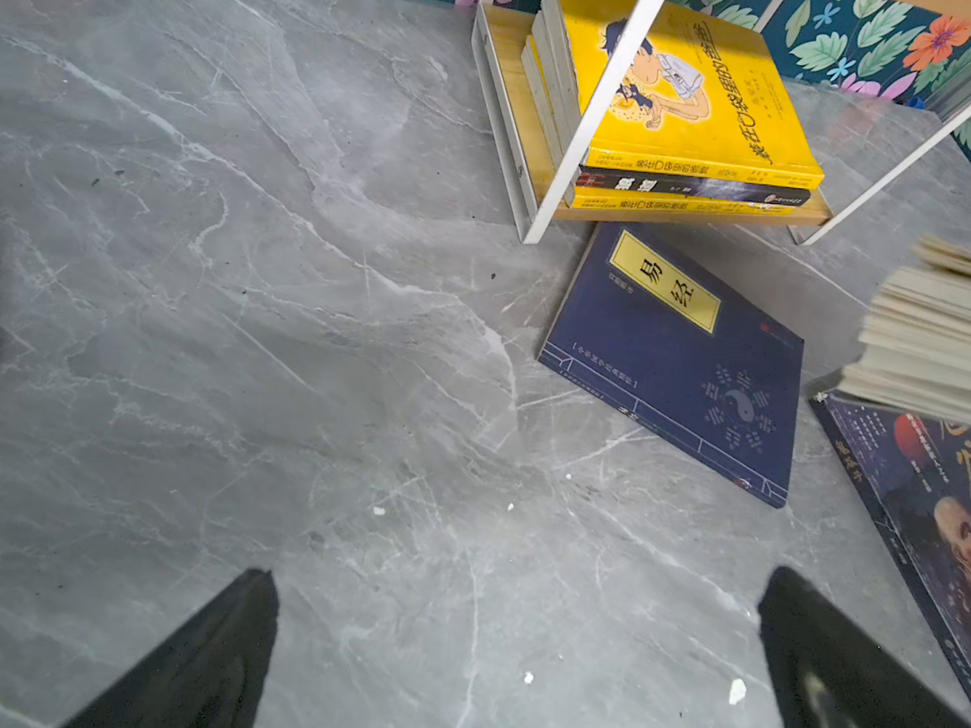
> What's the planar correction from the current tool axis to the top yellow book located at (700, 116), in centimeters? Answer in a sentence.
The offset is 13.7 centimetres right and 4.7 centimetres up.
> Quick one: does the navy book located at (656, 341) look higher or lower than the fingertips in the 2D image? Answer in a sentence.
The navy book located at (656, 341) is higher in the 2D image.
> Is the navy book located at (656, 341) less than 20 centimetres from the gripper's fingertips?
No.
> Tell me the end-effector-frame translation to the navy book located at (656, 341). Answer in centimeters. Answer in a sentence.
In the end effector's frame, the offset from the fingertips to the navy book located at (656, 341) is 9.8 centimetres right, 8.4 centimetres down and 24.0 centimetres forward.
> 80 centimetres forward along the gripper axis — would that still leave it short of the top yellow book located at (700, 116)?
No.
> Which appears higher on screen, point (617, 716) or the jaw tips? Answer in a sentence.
The jaw tips are higher in the image.
